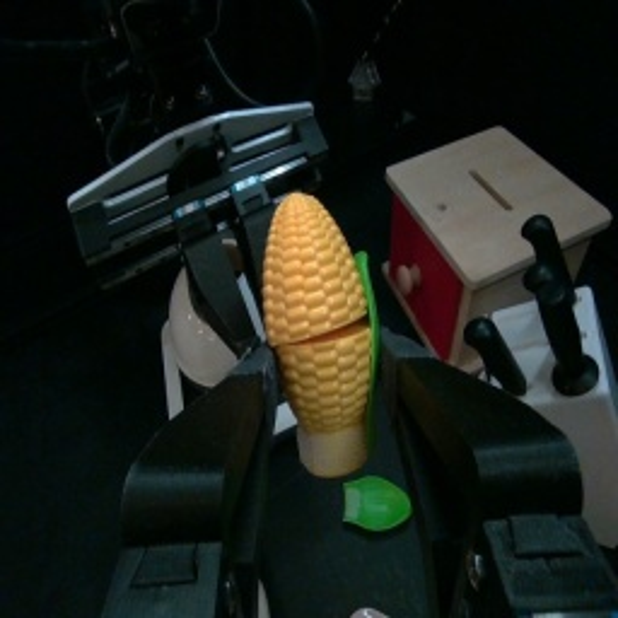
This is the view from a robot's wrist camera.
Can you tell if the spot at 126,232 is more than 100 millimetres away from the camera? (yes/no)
yes
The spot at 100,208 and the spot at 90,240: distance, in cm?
1.3 centimetres
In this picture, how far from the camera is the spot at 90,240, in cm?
18.2 centimetres
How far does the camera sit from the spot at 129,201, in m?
0.191 metres
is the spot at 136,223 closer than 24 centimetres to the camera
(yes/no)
yes
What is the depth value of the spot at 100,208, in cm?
18.7 centimetres
